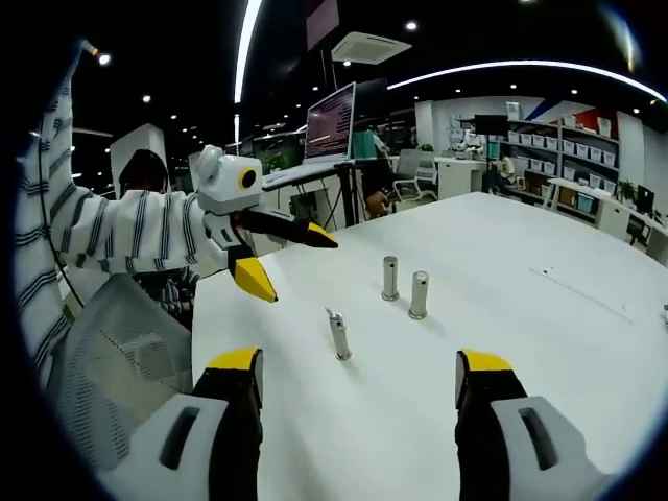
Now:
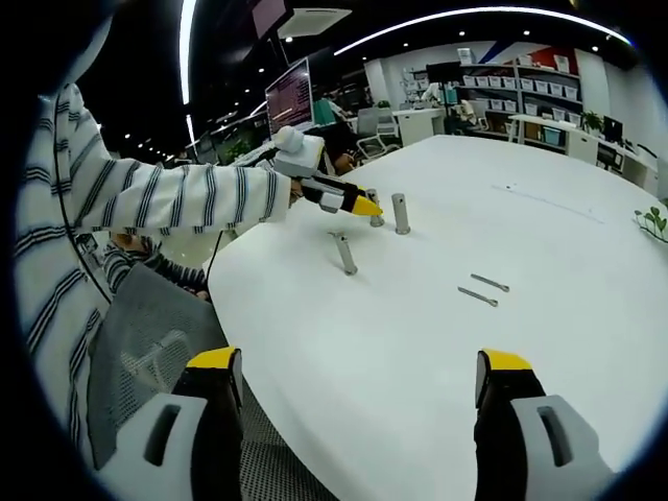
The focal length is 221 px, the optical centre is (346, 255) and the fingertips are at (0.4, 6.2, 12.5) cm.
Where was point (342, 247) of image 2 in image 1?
[337, 332]
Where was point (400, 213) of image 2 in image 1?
[419, 296]
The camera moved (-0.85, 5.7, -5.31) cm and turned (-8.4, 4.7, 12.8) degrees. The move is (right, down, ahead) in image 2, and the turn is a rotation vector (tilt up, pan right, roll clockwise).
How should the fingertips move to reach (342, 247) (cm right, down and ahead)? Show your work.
Same point in image 1: (337, 332)
Lens distortion: small
Without the rotation = (337, 332) rotated by (8.4, -4.7, -12.8) degrees = (333, 300)
Parallax in y = 300 - 247 = 53 px
Pixels from centre = 300 - 255 = 45 px
Depth = (focal length × move down - pixels from centre × move ahead) / parallax = (221 × 5.7 - 45 × (-5.31)) / 53 = (1259.7 - (-238.95)) / 53 = 1498.65 / 53 = 28.3 cm
Right of the camera = (x - centre x) × depth / focal length = (342 - 346) × 28.3 / 221 = -0.5 cm
Down from the camera = (y - centre y) × depth / focal length = (247 - 255) × 28.3 / 221 = -1.0 cm
Offset = (right, down, depth) - fingertips = (-0.5, -1.0, 28.3) - (0.4, 6.2, 12.5) = (-0.9, -7.2, 15.8) cm
Between the fingers? no
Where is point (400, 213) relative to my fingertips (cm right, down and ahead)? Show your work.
Same point in image 1: (419, 296)
Lens distortion: too large to triangulate
Estimated depth ≈ 32.8 cm
Right of the camera ≈ 8.2 cm
Down from the camera ≈ -6.4 cm
Offset = (right, down, depth) - fingertips = (8.2, -6.4, 32.8) - (0.4, 6.2, 12.5) = (7.8, -12.6, 20.3) cm
Between the fingers? no
